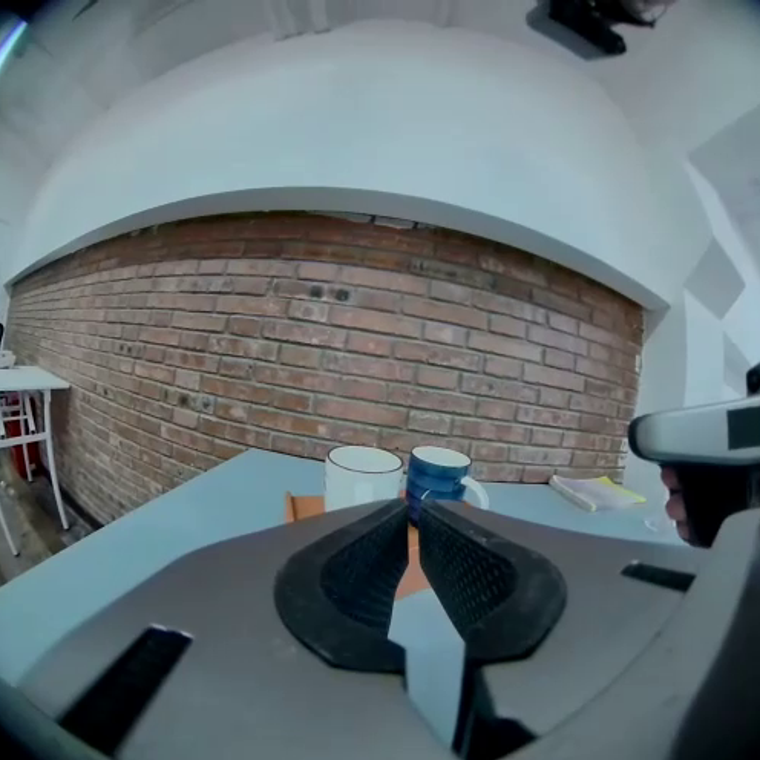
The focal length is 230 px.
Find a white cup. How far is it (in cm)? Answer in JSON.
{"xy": [360, 475], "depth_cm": 19.0}
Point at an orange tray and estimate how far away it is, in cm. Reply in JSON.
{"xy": [299, 507], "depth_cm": 25.0}
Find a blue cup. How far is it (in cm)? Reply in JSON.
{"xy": [438, 472], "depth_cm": 24.0}
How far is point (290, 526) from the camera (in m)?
0.077
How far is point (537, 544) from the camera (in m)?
0.063
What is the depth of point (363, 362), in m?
0.574
